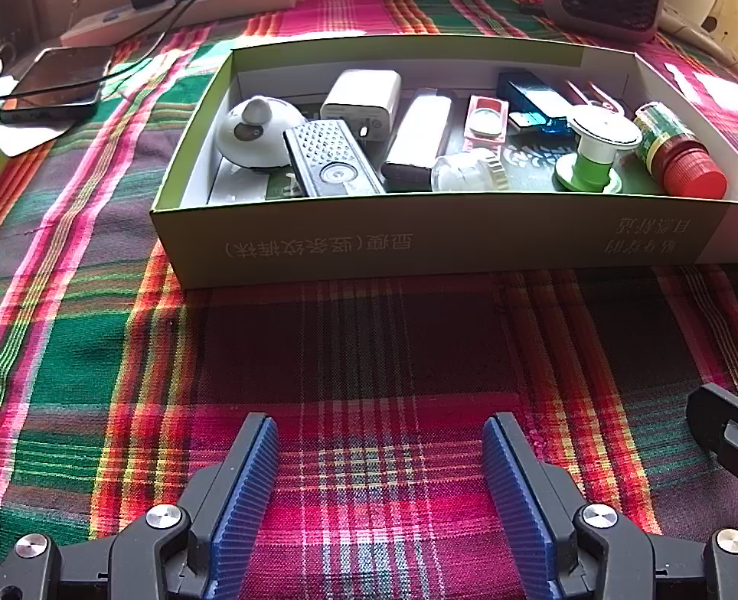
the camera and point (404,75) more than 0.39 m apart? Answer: no
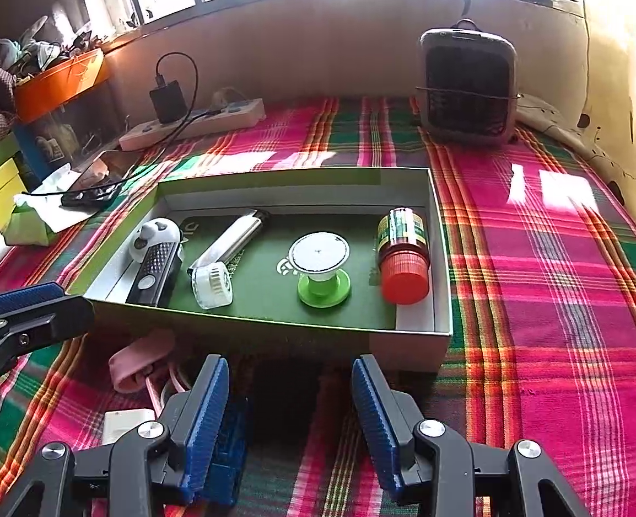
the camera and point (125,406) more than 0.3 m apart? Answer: no
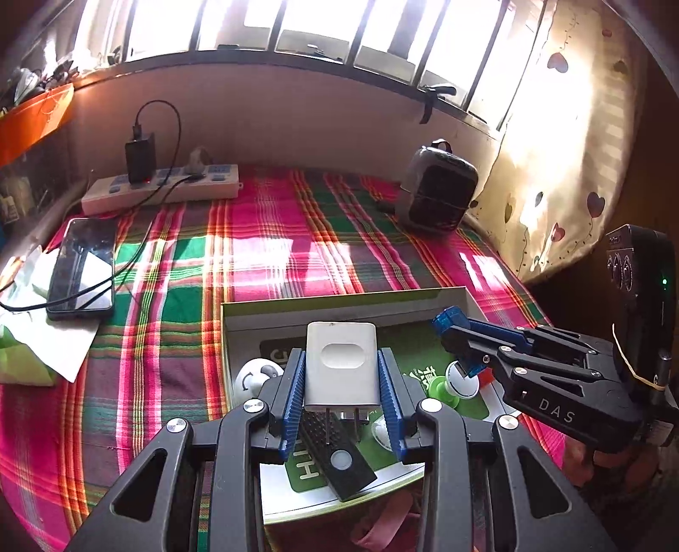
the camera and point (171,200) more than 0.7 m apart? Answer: no
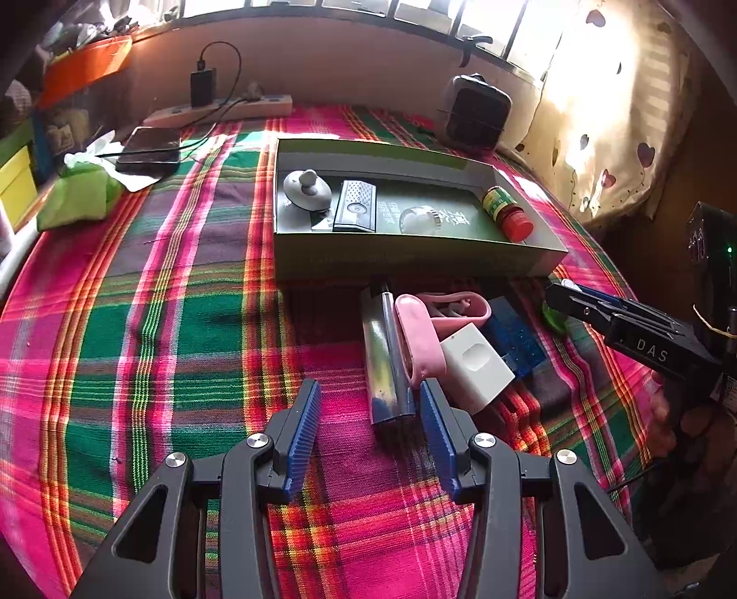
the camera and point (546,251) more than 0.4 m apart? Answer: no
